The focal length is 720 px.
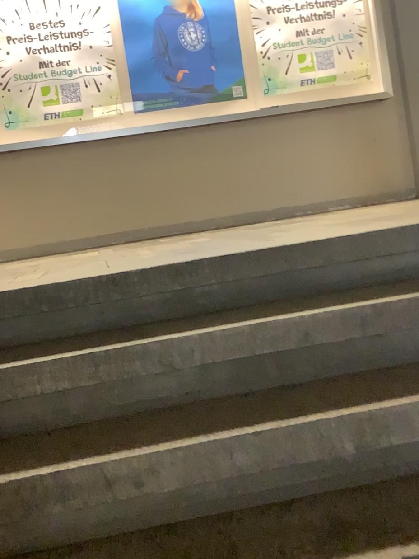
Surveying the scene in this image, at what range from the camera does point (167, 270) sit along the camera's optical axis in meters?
2.05

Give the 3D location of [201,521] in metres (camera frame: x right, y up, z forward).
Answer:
(-0.02, -0.48, 1.48)

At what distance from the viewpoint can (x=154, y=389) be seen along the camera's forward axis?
1769 millimetres

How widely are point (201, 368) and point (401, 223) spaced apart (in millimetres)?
827

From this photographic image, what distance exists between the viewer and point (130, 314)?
6.68ft

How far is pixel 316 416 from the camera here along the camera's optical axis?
1.51m

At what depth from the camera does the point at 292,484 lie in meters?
1.54

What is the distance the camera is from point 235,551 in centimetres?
132

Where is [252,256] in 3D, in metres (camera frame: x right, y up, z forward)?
(0.12, 0.07, 2.09)

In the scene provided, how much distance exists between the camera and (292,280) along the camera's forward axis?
209 centimetres

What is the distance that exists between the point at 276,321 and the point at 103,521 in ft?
2.04

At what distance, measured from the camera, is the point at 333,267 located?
2.11 metres

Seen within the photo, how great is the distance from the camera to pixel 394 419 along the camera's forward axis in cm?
155

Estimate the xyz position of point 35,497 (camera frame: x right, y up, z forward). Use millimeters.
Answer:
(-342, -427, 1439)
